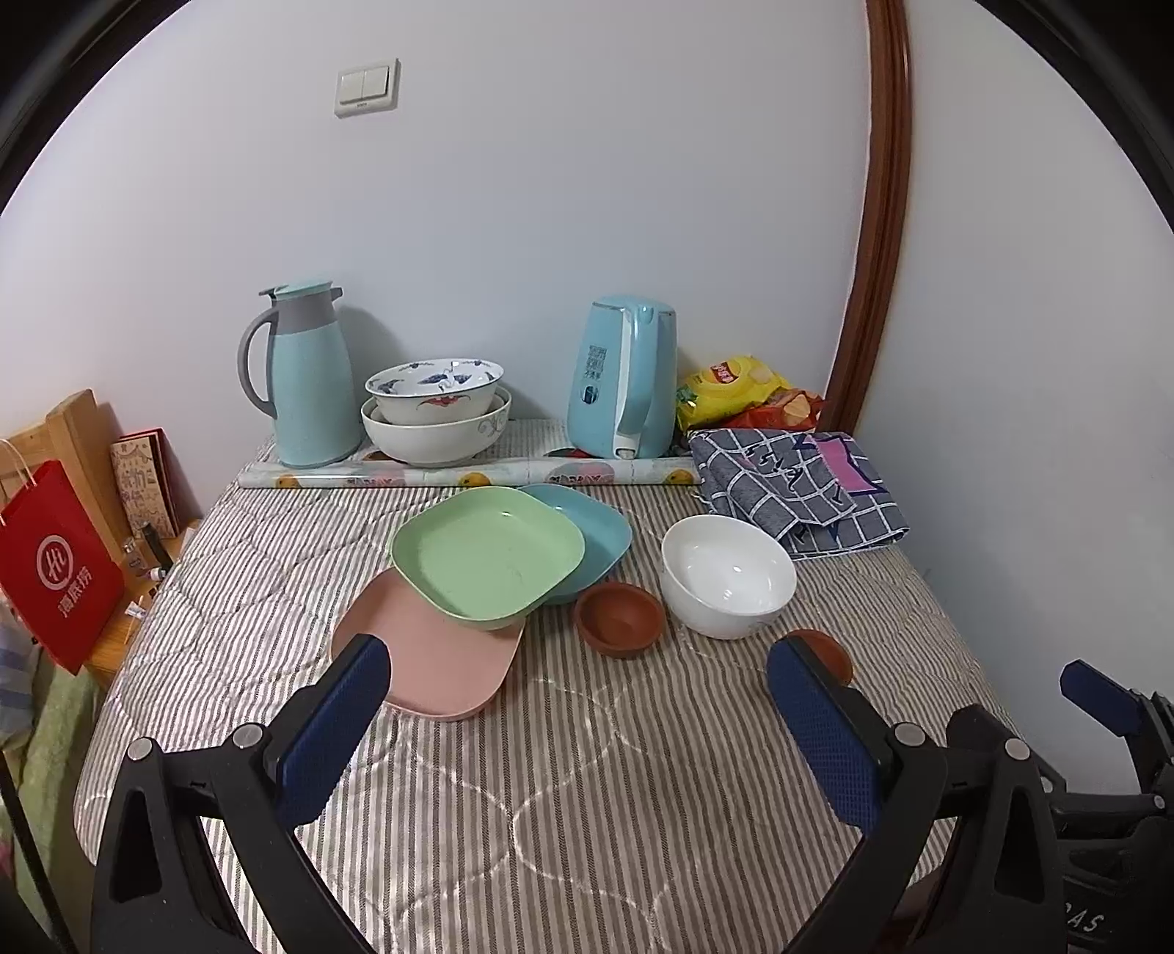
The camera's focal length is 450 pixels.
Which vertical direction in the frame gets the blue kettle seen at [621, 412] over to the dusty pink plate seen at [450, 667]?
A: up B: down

B: down

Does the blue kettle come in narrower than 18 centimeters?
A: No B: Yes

B: Yes

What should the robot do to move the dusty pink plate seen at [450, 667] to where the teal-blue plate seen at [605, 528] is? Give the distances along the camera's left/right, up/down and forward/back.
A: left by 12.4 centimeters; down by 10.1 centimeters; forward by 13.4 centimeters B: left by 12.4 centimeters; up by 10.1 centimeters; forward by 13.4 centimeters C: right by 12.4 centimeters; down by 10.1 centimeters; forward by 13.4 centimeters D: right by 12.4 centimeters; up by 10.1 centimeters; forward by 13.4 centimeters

D: right by 12.4 centimeters; up by 10.1 centimeters; forward by 13.4 centimeters

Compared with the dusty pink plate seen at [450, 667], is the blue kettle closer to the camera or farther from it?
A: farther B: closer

A: farther

